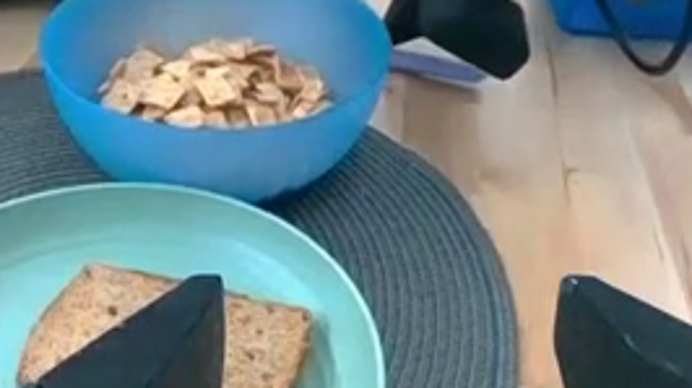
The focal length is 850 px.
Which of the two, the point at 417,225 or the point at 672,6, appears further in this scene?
the point at 672,6

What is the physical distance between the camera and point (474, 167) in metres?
0.46

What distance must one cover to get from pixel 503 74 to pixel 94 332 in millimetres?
252

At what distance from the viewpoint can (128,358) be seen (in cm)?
8.0

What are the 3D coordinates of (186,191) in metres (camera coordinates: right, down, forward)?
(-0.070, -0.001, 0.365)

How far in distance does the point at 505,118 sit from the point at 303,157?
164 millimetres

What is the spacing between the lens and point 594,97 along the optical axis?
52.7cm

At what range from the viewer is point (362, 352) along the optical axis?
312 millimetres

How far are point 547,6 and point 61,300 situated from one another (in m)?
0.43

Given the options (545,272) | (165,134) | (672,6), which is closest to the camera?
(165,134)

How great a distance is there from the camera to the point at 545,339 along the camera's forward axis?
363mm

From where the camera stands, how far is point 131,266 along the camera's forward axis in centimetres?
35.9

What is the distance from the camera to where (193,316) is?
0.299 feet

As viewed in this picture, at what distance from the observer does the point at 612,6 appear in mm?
576

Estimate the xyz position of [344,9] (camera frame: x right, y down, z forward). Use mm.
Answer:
(-1, -103, 466)

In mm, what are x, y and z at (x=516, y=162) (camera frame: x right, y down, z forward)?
(93, -17, 464)

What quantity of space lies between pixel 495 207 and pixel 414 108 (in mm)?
95

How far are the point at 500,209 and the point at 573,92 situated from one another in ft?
0.45

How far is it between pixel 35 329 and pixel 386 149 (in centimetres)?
21.3

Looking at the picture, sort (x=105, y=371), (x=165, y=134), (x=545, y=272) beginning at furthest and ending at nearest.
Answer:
1. (x=545, y=272)
2. (x=165, y=134)
3. (x=105, y=371)

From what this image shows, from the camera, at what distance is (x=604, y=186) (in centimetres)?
45.5

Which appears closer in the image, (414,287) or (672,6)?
(414,287)

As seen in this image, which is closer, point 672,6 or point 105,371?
point 105,371
